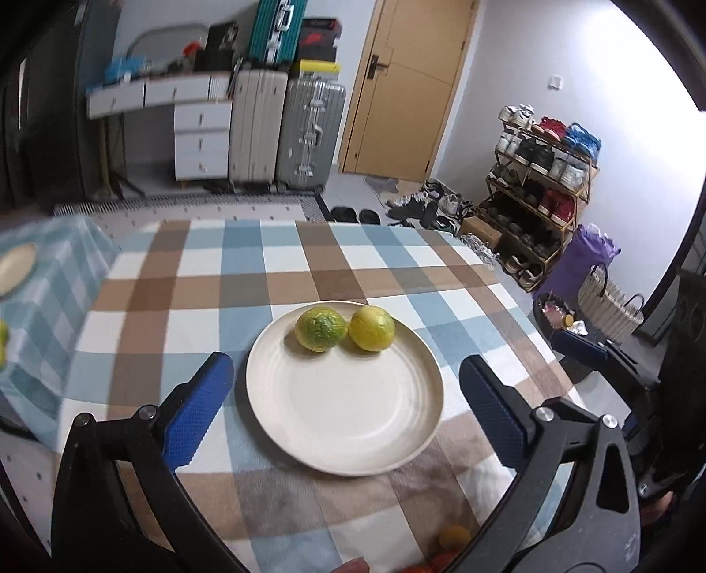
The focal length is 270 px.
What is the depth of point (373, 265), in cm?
42.7
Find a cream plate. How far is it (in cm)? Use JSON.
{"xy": [344, 423], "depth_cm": 22.0}
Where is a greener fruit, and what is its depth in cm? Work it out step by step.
Position in the image: (319, 329)
Endpoints: (303, 346), (337, 312)
Size in pixels = √((337 − 303)² + (346 − 312)²) = 48 px
True size ≈ 4.7 cm
Depth = focal length × true size ÷ size in pixels = 270 × 4.7 ÷ 48 = 26.4 cm
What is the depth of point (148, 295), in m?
0.276
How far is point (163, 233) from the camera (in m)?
0.374
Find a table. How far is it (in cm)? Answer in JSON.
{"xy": [185, 282], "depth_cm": 30.9}
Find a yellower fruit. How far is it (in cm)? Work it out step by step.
Position in the image: (372, 329)
Endpoints: (369, 351), (375, 306)
Size in pixels = √((375 − 369)² + (351 − 306)²) = 45 px
True size ≈ 4.7 cm
Depth = focal length × true size ÷ size in pixels = 270 × 4.7 ÷ 45 = 28.2 cm
